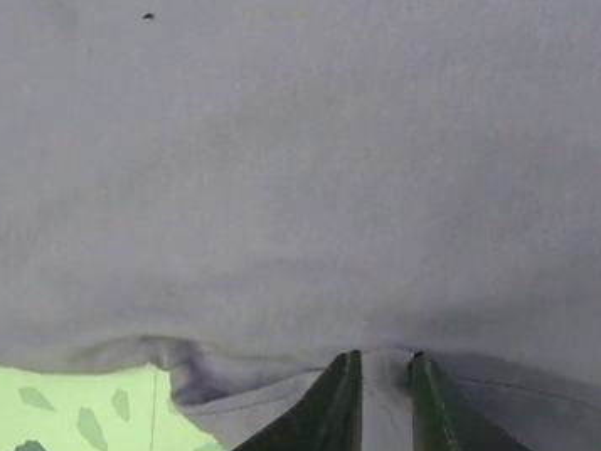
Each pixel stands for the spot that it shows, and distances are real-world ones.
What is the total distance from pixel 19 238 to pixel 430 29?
14.5 cm

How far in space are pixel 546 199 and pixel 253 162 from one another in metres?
0.08

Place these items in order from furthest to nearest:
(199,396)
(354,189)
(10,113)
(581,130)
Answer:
(10,113) → (199,396) → (354,189) → (581,130)

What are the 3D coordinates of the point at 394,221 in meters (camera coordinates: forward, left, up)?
(0.164, -0.024, 0.001)

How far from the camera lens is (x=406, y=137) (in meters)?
0.16

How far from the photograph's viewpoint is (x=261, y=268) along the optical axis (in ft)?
0.60

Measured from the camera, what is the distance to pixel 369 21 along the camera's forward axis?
165 mm

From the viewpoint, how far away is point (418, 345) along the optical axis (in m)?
0.16

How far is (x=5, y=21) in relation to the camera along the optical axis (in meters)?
0.22

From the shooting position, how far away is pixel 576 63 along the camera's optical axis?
14.3cm

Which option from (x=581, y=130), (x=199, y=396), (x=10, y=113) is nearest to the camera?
(x=581, y=130)

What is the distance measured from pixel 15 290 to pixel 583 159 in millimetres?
178

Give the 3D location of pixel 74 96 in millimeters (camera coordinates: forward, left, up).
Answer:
(210, 66, 37)

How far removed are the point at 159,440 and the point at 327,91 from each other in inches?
4.53

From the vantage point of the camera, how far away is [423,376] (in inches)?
4.87

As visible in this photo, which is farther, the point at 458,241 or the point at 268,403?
the point at 268,403

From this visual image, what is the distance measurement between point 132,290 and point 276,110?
71 mm

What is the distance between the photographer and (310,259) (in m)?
0.18

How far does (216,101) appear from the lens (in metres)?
0.19

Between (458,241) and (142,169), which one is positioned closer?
(458,241)

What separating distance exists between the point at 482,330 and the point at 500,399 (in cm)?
1.8

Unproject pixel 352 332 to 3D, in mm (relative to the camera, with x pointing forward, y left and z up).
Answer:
(170, -14, -28)

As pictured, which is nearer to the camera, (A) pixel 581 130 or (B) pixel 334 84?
(A) pixel 581 130
